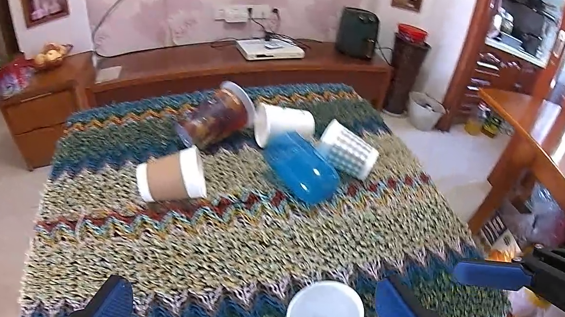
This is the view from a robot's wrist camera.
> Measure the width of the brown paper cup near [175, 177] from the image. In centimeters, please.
That'd be about 5.8 cm.
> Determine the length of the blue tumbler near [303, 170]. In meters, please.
Around 0.117 m, longest side.
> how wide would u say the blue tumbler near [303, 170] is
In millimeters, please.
The blue tumbler near [303, 170]: about 64 mm.
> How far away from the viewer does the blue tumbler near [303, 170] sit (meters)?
It's 0.400 m away.
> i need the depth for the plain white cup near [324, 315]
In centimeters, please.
The plain white cup near [324, 315] sits about 28.4 cm away.
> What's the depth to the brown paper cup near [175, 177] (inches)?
Roughly 14.7 in.
